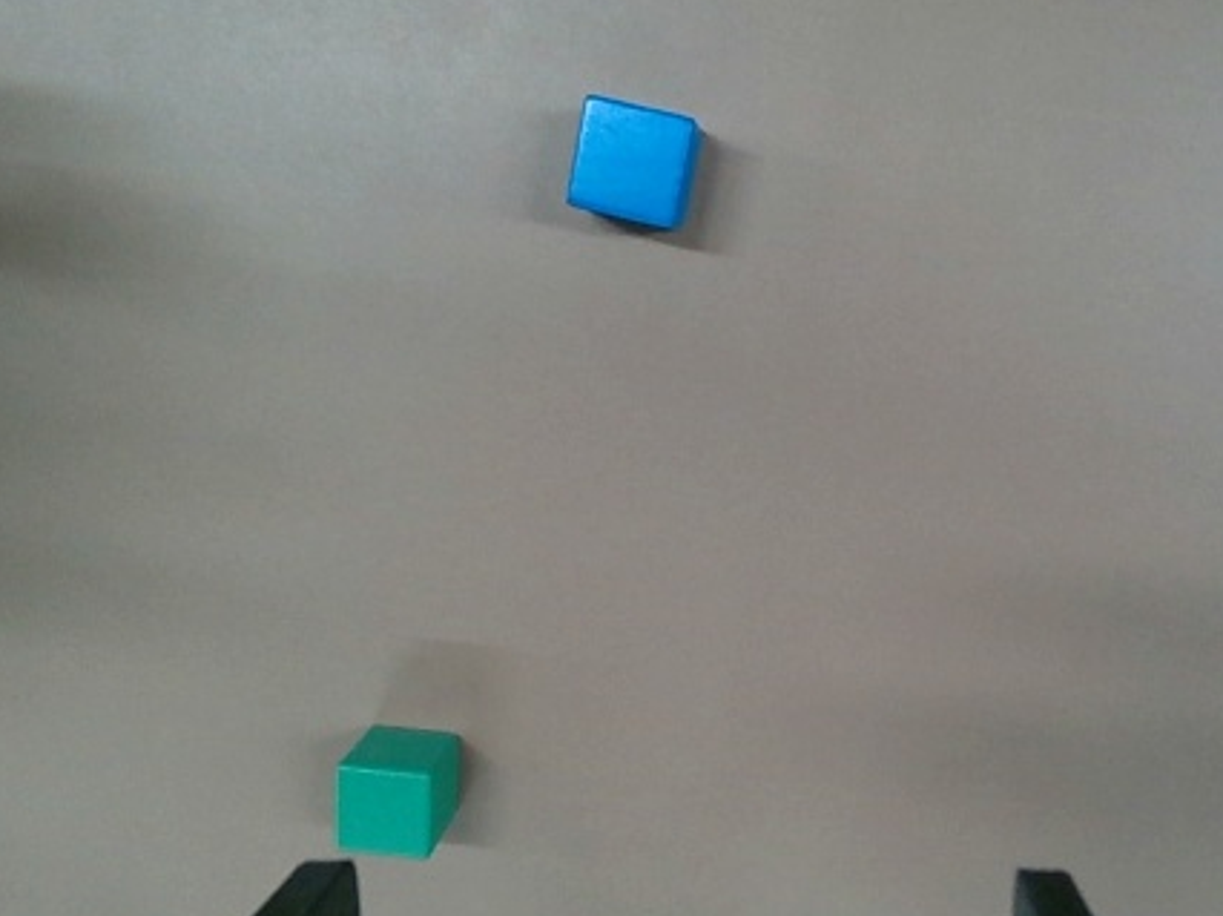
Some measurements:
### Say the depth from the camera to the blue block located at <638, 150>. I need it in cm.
The blue block located at <638, 150> appears at a camera distance of 49.7cm.

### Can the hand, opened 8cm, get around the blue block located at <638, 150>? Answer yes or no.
yes

